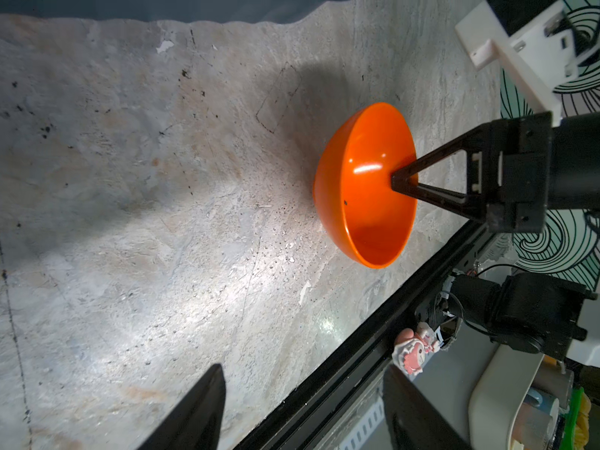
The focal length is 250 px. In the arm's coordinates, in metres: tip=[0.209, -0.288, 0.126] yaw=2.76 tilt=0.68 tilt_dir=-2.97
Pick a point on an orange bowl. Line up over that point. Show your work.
Orange bowl: pixel (367, 214)
Spot straight below the gripper: (210, 286)
Offset right in the image ≈ 0.134 m
Offset up in the image ≈ 0.046 m
Image right, in the arm's axes = (cos(yaw), sin(yaw)) = (cos(2.76), sin(2.76)) = (-0.928, 0.372)
Image up, in the arm's axes = (-sin(yaw), cos(yaw)) = (-0.372, -0.928)
Move = offset right × image right + offset up × image up = 0.134 × (-0.928, 0.372) + 0.046 × (-0.372, -0.928) = (-0.141, 0.007) m
Goal = tip + move = (0.209, -0.288) + (-0.141, 0.007) = (0.068, -0.281) m
Distance to move = √((-0.141)² + 0.007²) = 0.141 m
Lined up already (within 0.02 m)? 0.141 ≥ 0.02, so no
